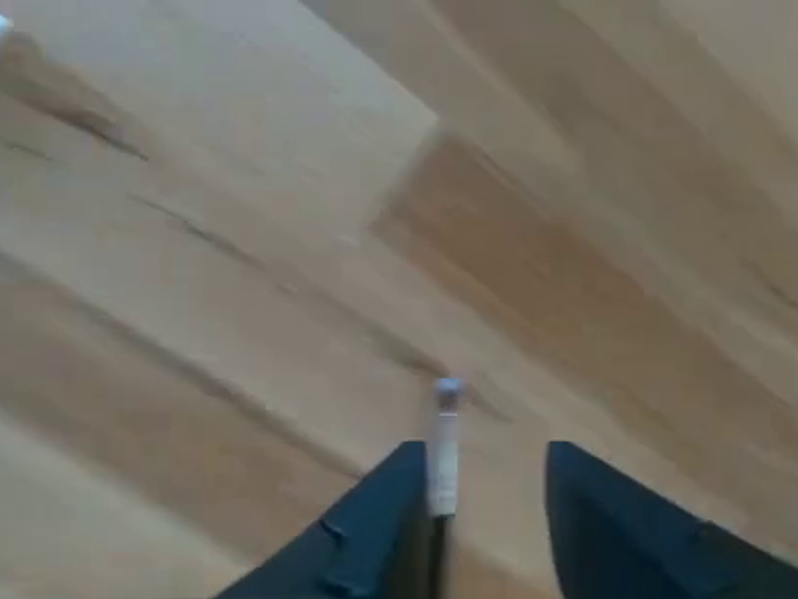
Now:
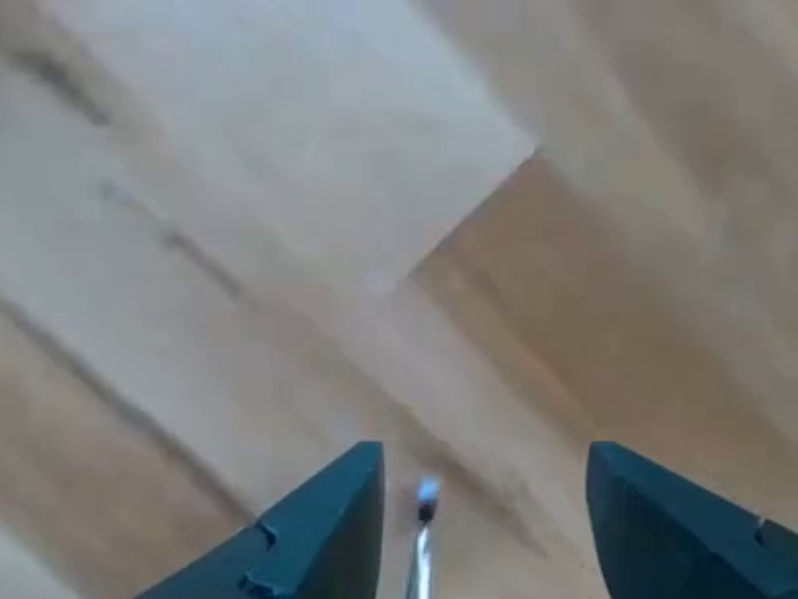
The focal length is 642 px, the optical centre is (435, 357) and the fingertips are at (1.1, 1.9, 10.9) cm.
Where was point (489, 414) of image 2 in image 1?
[446, 323]
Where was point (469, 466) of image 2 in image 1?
[440, 363]
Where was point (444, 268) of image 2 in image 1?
[392, 221]
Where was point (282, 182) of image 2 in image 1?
[265, 176]
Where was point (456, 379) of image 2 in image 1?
[417, 301]
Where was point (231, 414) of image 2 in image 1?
[259, 356]
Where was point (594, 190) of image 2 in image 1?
[486, 145]
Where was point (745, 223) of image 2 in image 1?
[596, 153]
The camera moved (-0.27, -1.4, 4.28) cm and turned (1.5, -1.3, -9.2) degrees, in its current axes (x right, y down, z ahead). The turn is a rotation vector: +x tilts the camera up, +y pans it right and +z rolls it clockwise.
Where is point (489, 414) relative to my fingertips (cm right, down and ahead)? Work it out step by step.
Same point in image 1: (446, 323)
Lens distortion: small
Without the rotation = (446, 323) rotated by (-1.5, 1.3, 9.2) degrees = (464, 343)
Parallax in y = 343 − 414 = -71 px
Pixels from centre = 343 − 357 = -14 px
Depth = (focal length × move down − pixels from centre × move ahead) ÷ parallax = (642 × (-1.4) − (-14) × 4.28) ÷ (-71) = (-898.8 − (-59.92)) ÷ (-71) = -838.88 ÷ (-71) = 11.8 cm
Right of the camera = (x − centre x) × depth ÷ focal length = (489 − 435) × 11.8 ÷ 642 = 1.0 cm
Down from the camera = (y − centre y) × depth ÷ focal length = (414 − 357) × 11.8 ÷ 642 = 1.0 cm
From the fingertips = (right, down, depth) − fingertips = (1.0, 1.0, 11.8) − (1.1, 1.9, 10.9) = (-0.1, -0.9, 0.9) cm
Between the fingers? maybe
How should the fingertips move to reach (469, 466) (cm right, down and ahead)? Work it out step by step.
Same point in image 1: (440, 363)
Lens distortion: small
Without the rotation = (440, 363) rotated by (-1.5, 1.3, 9.2) degrees = (452, 382)
Parallax in y = 382 − 466 = -84 px
Pixels from centre = 382 − 357 = 25 px
Depth = (focal length × move down − pixels from centre × move ahead) ÷ parallax = (642 × (-1.4) − 25 × 4.28) ÷ (-84) = (-898.8 − 107) ÷ (-84) = -1005.8 ÷ (-84) = 12.0 cm
Right of the camera = (x − centre x) × depth ÷ focal length = (469 − 435) × 12.0 ÷ 642 = 0.6 cm
Down from the camera = (y − centre y) × depth ÷ focal length = (466 − 357) × 12.0 ÷ 642 = 2.0 cm
From the fingertips = (right, down, depth) − fingertips = (0.6, 2.0, 12.0) − (1.1, 1.9, 10.9) = (-0.5, 0.1, 1.1) cm
Between the fingers? maybe
